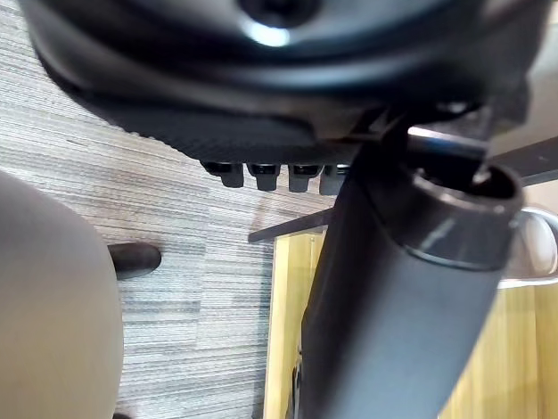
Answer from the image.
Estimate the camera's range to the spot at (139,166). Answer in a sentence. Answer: The spot at (139,166) is at a depth of 53.2 centimetres.
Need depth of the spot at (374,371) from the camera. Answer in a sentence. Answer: The distance from the camera to the spot at (374,371) is 4.6 centimetres.
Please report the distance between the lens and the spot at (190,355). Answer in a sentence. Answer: The camera sees the spot at (190,355) at a depth of 53.2 centimetres.
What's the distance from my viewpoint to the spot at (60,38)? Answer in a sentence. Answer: The spot at (60,38) has a depth from the camera of 4.3 centimetres.
